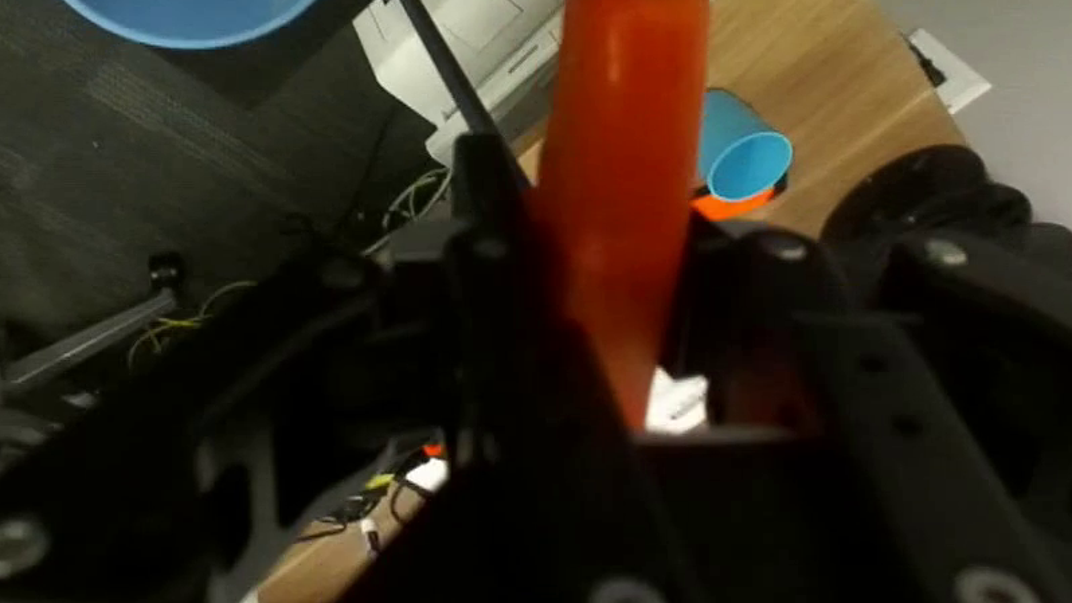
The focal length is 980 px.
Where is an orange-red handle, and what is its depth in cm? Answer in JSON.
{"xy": [610, 203], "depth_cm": 13.7}
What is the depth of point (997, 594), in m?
0.07
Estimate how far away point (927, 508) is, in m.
0.08
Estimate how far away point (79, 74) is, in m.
1.52
